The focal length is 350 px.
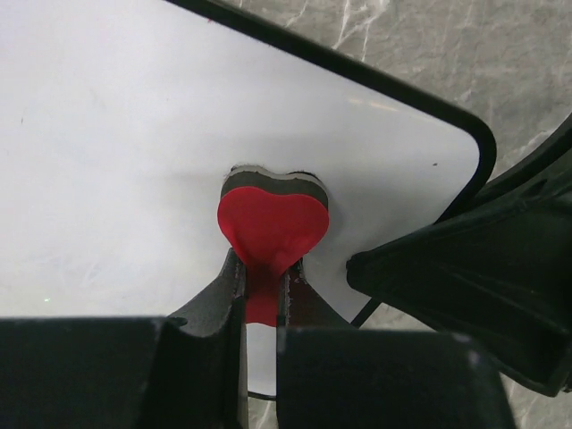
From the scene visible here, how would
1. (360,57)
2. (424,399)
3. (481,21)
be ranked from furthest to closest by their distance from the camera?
(481,21) → (360,57) → (424,399)

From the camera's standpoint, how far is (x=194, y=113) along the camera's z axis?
119mm

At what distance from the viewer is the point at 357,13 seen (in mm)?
265

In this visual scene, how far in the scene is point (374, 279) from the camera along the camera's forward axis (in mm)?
146

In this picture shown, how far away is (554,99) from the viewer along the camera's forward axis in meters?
0.31

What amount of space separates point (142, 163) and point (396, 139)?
93 millimetres

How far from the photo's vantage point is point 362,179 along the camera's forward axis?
5.03 inches

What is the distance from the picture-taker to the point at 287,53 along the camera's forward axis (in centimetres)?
10.7

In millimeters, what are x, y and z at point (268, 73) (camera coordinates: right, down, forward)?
(-5, -46, 111)

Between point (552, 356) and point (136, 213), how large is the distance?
159 mm

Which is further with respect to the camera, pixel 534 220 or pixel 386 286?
pixel 386 286

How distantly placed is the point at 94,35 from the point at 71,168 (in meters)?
0.05

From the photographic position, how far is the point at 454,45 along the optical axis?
28.3 centimetres

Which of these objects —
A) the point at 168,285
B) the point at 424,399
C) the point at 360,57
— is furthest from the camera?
the point at 360,57

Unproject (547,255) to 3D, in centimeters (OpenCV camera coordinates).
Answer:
(8.4, 1.2, 11.1)

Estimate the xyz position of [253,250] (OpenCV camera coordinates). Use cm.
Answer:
(-1.1, 1.2, 12.3)

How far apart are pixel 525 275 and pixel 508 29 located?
0.28 m

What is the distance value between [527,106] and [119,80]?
0.33m

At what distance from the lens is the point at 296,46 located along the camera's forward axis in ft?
0.35

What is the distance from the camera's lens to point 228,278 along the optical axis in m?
0.11

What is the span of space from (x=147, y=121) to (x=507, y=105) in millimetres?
302

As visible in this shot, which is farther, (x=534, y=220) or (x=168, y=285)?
(x=168, y=285)
